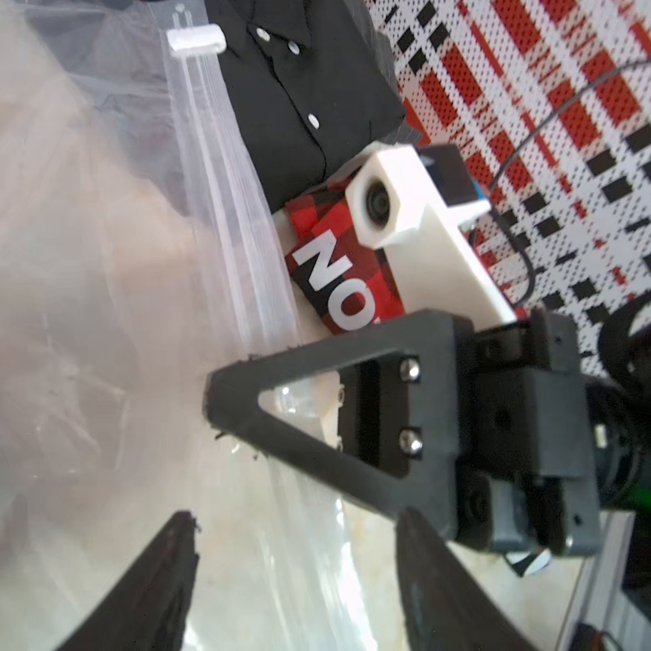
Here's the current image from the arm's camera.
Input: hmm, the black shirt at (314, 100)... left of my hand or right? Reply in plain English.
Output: To line up with the black shirt at (314, 100), the gripper must shift right.
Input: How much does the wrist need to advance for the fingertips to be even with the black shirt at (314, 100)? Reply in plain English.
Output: Projected onto the approach axis, the distance from the fingertips to the black shirt at (314, 100) comes to 29.3 cm.
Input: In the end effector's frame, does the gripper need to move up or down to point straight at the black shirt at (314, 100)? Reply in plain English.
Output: For pointing at the black shirt at (314, 100), the required vertical shift in gripper coordinates is up.
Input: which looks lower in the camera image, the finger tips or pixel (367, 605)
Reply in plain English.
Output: Pixel (367, 605) is lower in the camera image.
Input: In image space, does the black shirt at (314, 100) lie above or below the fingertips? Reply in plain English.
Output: In the picture, the black shirt at (314, 100) is above the fingertips.
